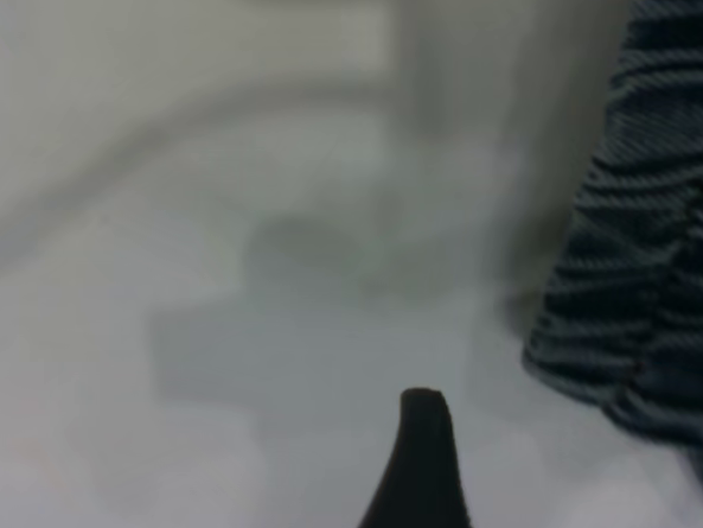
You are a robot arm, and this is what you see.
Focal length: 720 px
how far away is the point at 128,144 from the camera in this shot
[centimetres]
13
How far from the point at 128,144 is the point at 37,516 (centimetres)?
8
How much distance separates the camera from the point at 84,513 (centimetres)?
15
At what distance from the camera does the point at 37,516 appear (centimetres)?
15
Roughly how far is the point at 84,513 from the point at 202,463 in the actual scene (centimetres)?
3
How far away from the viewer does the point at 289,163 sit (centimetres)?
13
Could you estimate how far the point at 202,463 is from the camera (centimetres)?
15
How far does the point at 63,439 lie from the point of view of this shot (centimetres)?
14
